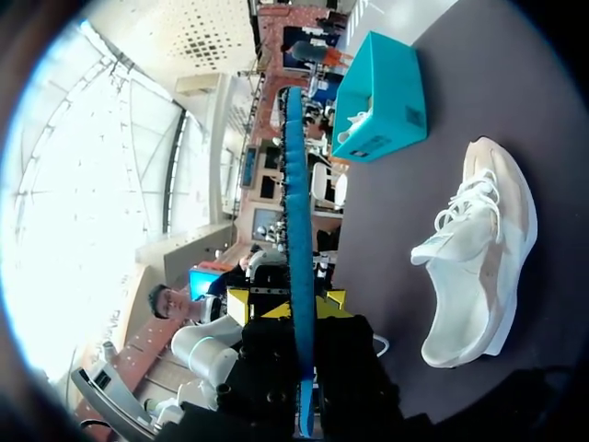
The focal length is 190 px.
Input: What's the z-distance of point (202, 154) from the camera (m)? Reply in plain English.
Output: In this image, the depth of point (202, 154) is roughly 6.554 m.
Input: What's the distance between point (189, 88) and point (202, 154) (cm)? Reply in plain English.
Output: The real-world distance between point (189, 88) and point (202, 154) is approximately 280.7 cm.
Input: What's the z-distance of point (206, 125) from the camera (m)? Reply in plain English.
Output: From the viewpoint of this photo, point (206, 125) is 5.928 m away.
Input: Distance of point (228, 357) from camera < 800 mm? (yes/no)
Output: Yes
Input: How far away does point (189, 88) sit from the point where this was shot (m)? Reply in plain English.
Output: Looking through the camera, point (189, 88) is about 4.714 m away.
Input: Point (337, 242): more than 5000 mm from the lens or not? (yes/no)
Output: No
